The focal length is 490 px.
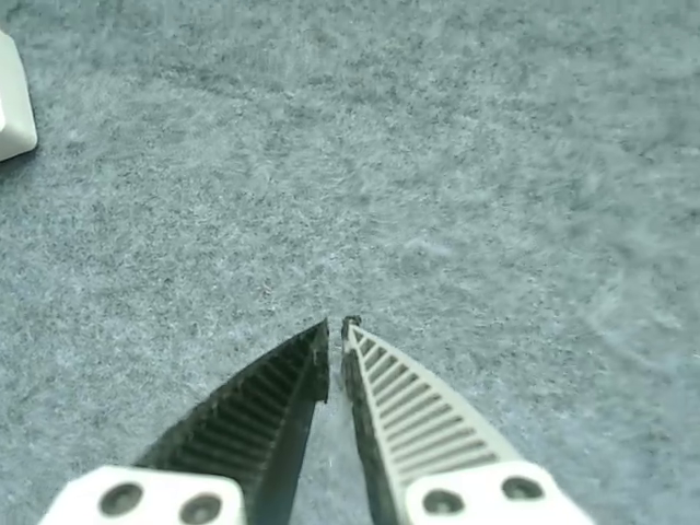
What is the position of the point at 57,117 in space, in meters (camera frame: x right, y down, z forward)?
(-0.117, -0.058, 0.197)

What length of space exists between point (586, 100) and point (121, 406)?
0.202 meters

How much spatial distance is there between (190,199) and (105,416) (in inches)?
3.41

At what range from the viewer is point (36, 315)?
0.191 meters

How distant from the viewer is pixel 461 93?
180 mm

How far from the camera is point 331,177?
18.2 centimetres

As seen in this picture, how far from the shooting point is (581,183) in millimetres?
173

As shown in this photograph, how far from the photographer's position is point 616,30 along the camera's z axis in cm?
17.6

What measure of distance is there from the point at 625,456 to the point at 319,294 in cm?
11.6

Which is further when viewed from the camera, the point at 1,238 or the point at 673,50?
the point at 1,238

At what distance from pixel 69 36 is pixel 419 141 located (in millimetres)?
148

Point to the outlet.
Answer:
(11, 104)

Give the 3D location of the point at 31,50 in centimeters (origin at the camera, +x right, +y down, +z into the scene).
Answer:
(-13.1, -8.7, 20.1)

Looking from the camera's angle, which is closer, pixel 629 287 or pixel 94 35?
pixel 629 287

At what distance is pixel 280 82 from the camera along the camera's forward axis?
188 millimetres

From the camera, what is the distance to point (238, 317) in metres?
0.181

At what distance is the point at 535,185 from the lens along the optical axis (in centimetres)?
17.4

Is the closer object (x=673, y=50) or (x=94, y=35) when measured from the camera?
(x=673, y=50)
